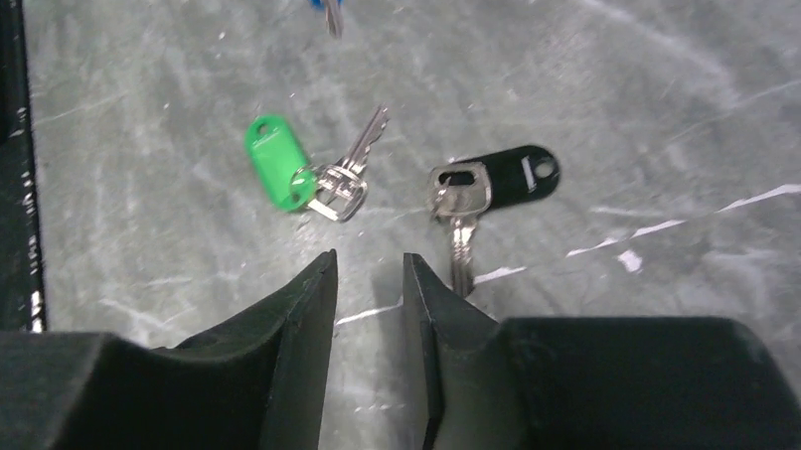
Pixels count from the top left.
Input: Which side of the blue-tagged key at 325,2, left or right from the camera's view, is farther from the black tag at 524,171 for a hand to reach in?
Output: left
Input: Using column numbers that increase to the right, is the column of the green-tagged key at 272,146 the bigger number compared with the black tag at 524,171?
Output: no
